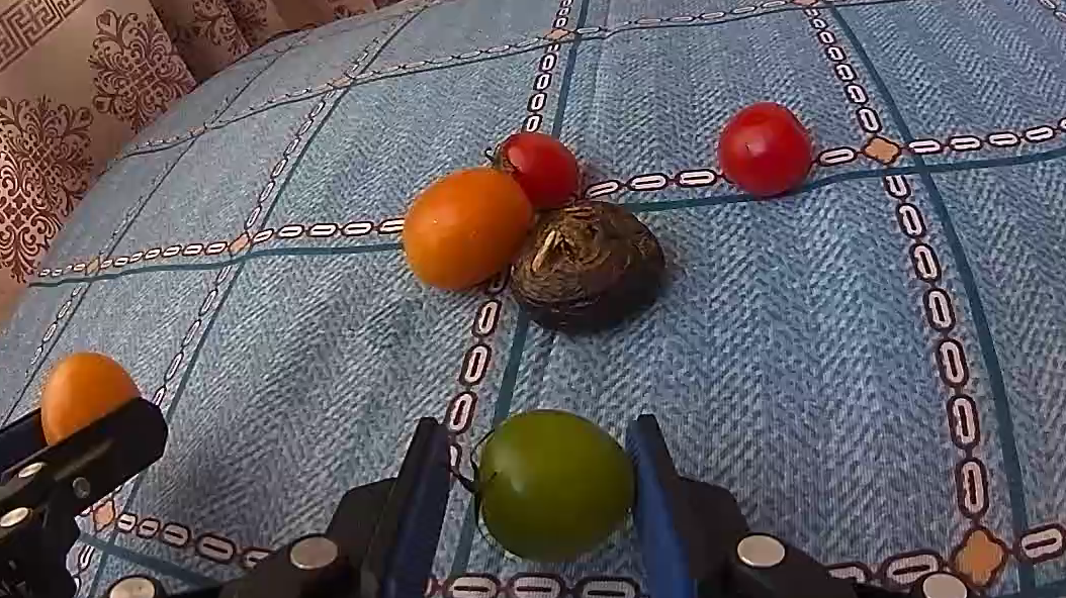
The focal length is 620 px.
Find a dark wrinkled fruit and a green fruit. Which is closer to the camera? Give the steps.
Dark wrinkled fruit: pixel (590, 267), depth: about 15.8 cm
Green fruit: pixel (556, 483), depth: about 10.4 cm
Compare the depths: 10.4 < 15.8
Closer: green fruit
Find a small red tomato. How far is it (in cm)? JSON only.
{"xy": [540, 168], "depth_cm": 19.4}
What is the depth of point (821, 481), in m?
0.12
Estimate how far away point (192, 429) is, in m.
0.18
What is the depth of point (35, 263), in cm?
36.7
